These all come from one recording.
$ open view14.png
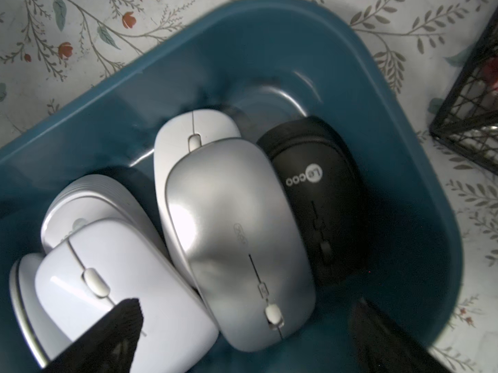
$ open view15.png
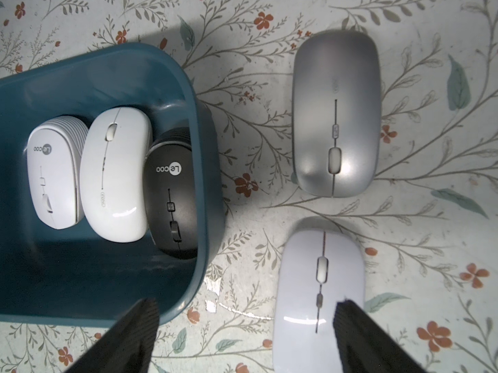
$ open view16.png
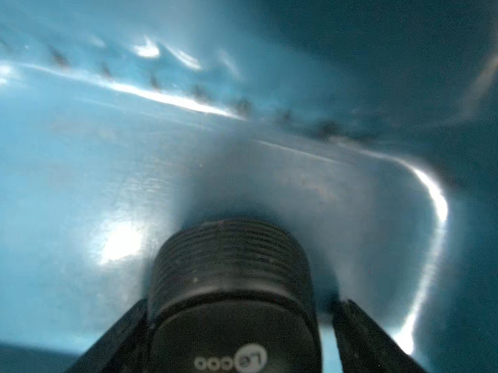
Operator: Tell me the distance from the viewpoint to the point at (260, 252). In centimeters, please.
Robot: about 7.9cm
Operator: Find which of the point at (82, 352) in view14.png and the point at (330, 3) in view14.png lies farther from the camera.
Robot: the point at (330, 3) in view14.png
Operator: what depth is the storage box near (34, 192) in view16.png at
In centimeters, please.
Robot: about 8.4cm
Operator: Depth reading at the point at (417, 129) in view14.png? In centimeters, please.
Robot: about 15.6cm
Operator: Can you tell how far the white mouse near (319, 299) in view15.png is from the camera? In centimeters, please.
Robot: about 15.5cm
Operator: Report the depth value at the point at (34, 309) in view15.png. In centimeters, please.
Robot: about 17.2cm
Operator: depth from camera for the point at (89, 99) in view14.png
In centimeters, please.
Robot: about 10.6cm
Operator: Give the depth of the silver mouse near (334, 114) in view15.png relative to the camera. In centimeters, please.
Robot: about 15.0cm
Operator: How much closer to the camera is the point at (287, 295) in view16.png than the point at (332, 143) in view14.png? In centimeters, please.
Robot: 5.5cm
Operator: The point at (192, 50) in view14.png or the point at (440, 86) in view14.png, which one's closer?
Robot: the point at (192, 50) in view14.png
